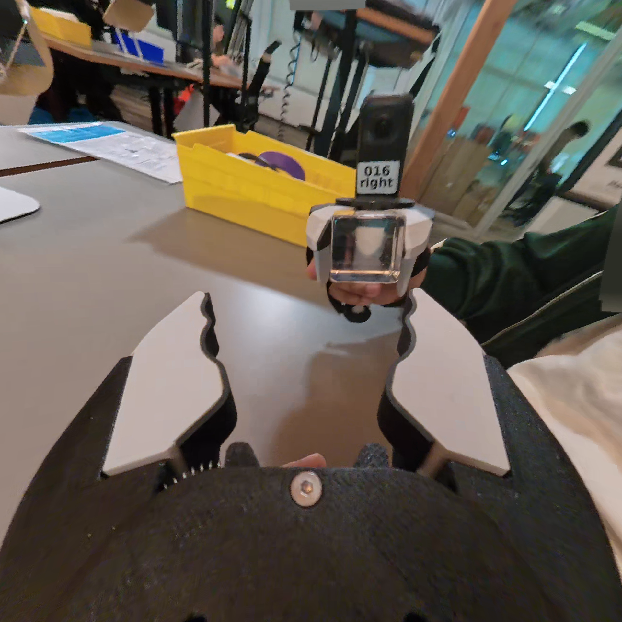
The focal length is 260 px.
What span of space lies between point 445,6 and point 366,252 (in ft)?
20.98

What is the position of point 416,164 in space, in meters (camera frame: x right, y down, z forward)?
(1.004, -1.401, 2.493)

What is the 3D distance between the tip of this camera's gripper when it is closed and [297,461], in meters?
0.13

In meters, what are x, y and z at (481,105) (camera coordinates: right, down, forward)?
(2.744, -3.312, 4.198)

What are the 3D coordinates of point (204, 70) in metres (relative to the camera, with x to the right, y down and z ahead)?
(-0.415, -0.941, 1.021)

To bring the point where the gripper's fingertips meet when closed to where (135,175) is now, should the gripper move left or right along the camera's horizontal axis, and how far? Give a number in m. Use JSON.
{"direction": "left", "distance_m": 0.317}

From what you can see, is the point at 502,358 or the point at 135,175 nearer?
the point at 502,358

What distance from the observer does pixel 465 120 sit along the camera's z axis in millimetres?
4152

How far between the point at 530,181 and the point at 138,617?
504.5 cm

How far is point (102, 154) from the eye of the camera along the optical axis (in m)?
0.49

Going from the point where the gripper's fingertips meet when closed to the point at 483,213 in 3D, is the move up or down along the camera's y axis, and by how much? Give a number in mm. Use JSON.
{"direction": "up", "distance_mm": 1424}

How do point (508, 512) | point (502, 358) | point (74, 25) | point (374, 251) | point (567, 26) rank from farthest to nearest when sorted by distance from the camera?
point (567, 26)
point (74, 25)
point (502, 358)
point (374, 251)
point (508, 512)

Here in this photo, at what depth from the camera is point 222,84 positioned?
2687 mm

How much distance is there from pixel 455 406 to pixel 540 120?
5.87 metres

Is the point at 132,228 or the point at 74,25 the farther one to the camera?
the point at 74,25

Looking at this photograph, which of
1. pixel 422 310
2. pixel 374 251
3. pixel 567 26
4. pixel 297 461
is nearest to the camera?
pixel 422 310

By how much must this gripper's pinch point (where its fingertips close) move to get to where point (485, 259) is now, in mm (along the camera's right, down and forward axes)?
(233, -59, 203)

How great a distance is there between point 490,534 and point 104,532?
68 mm

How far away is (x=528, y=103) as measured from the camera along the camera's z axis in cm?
409.6

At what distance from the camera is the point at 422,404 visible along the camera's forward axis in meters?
0.07

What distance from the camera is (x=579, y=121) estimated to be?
3145 millimetres

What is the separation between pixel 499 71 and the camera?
157.92 inches

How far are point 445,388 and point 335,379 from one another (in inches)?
7.54

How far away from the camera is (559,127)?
289.2 cm

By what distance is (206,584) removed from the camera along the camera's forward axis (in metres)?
0.04

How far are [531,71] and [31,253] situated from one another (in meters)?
6.28

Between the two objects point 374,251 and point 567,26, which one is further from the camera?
point 567,26
